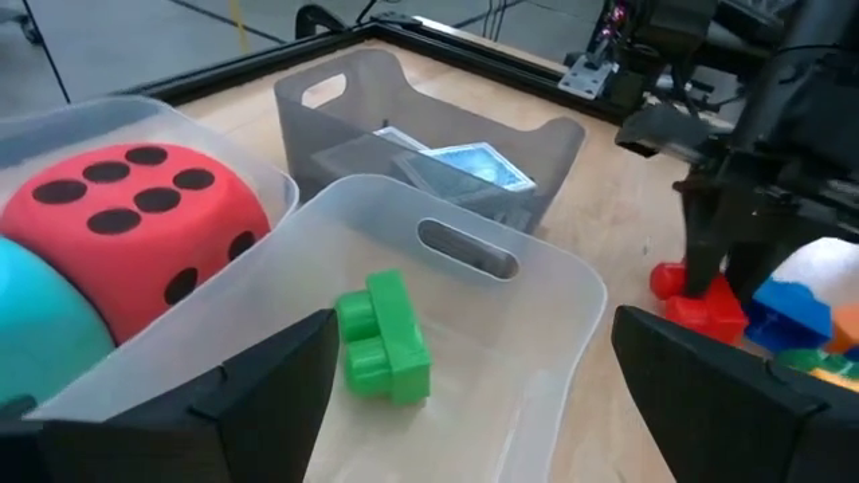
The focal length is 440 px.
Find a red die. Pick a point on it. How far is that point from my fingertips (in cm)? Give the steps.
Where the fingertips would meet: pixel (473, 322), depth ≈ 11.0 cm
Red die: pixel (128, 222), depth ≈ 16.7 cm
Forward = object depth - fingertip depth = 16.7 - 11.0 = 5.7 cm
Right of the fingertips ≈ -12.8 cm
Down from the fingertips ≈ -2.9 cm
Distance = sqrt(forward^2 + right^2 + down^2) = sqrt(5.7^2 + (-12.8)^2 + (-2.9)^2) = 14.3 cm
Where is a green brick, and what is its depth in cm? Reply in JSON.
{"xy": [384, 337], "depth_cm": 20.7}
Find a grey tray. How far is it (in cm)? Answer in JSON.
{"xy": [324, 148], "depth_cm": 27.8}
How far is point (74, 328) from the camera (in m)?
0.153
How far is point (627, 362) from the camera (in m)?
0.099
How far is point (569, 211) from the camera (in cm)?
38.7
